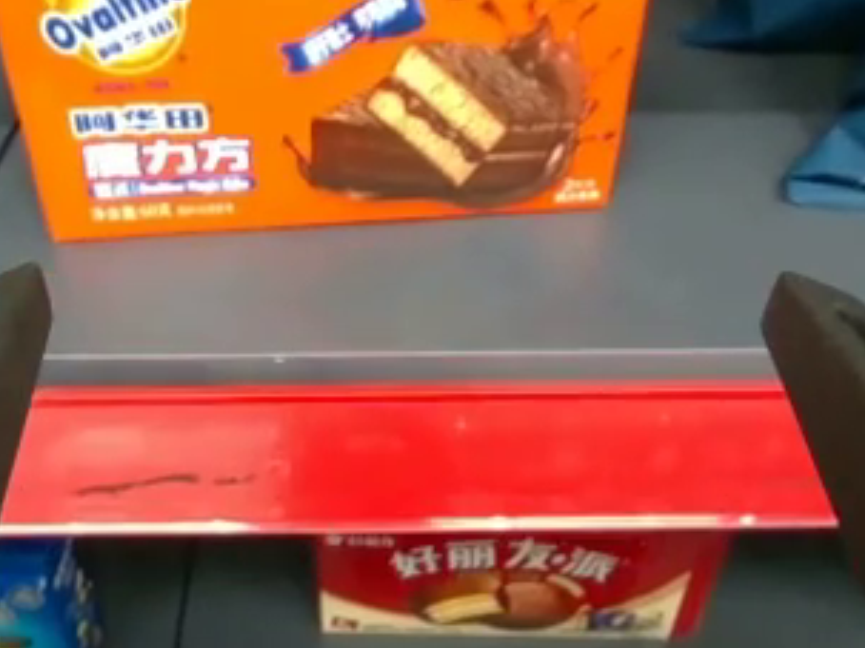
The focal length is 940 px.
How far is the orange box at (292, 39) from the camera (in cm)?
29.1
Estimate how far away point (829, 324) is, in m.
0.11
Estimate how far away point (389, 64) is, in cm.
29.6
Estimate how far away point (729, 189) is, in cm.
34.6
